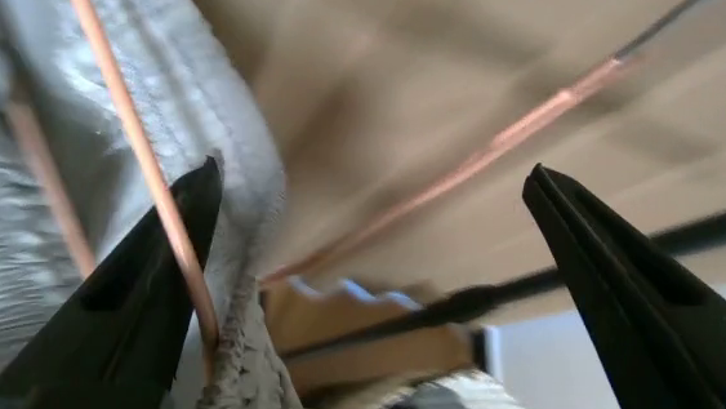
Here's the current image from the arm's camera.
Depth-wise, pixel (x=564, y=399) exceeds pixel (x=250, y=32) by sixty-one centimetres.
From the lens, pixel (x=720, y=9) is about forty-two centimetres away.
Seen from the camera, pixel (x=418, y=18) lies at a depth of forty-two centimetres.
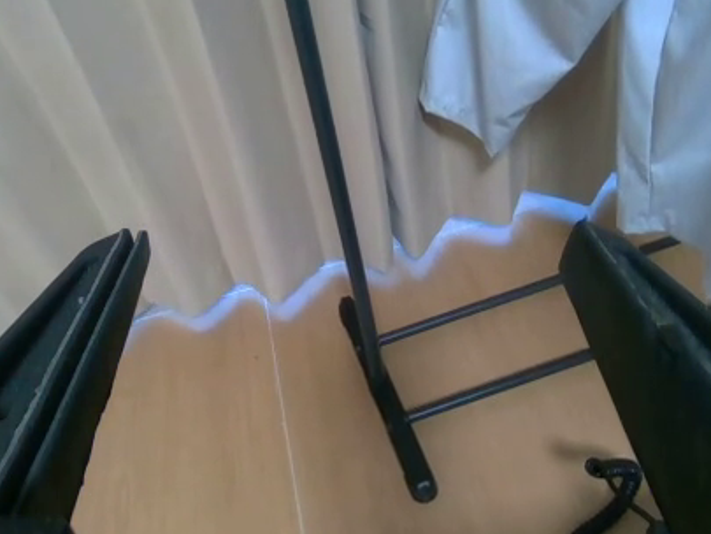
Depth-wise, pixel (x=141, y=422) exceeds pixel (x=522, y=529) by twenty-one centimetres.
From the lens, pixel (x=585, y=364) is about ninety-five centimetres away.
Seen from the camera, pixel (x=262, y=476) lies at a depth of ninety centimetres.
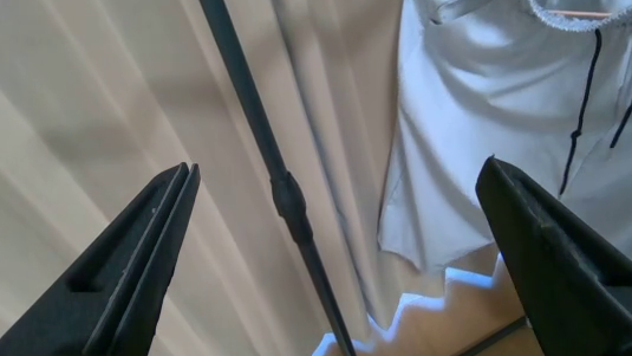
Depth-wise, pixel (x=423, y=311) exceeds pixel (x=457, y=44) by sixty centimetres.
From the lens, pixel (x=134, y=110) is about fifty-seven centimetres away.
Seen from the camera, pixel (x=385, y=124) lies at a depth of seventy-seven centimetres.
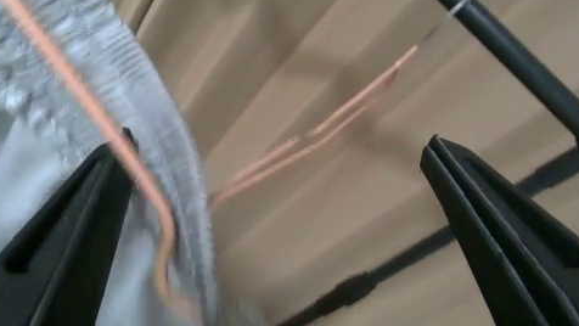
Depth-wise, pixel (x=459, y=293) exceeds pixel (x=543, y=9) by twenty-two centimetres.
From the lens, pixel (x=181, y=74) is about seventy-eight centimetres away.
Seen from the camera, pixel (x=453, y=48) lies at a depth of fifty-nine centimetres.
